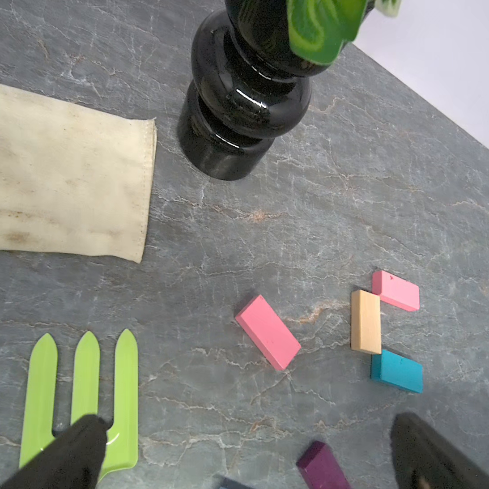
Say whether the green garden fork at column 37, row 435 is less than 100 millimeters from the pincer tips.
No.

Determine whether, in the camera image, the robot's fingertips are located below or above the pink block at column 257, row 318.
The robot's fingertips appear below the pink block at column 257, row 318 in the camera image.

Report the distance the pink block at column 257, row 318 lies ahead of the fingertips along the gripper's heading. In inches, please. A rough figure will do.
6 inches ahead.

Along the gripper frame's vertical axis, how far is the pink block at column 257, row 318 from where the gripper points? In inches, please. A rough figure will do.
Move 3 inches down.

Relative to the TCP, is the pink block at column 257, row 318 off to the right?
Yes.

